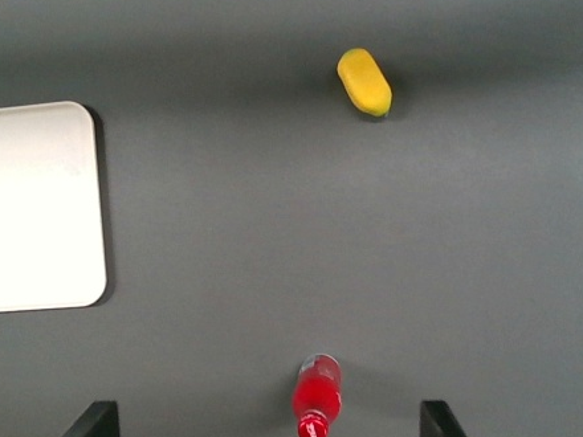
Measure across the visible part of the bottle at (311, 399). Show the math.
Real size ≈ 4.8 cm
Edge pixels: (293, 399), (339, 399)
Apparent size = 339 - 293 = 46 px
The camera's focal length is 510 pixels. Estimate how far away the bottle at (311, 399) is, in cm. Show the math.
Distance = focal length × real size / apparent size = 510 × 4.8 / 46 = 53.2 cm
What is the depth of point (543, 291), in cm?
62.6
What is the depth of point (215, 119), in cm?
65.1
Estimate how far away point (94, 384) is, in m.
0.665
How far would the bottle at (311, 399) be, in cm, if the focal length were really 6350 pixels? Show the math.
Distance = focal length × real size / apparent size = 6350 × 4.8 / 46 = 662.6 cm
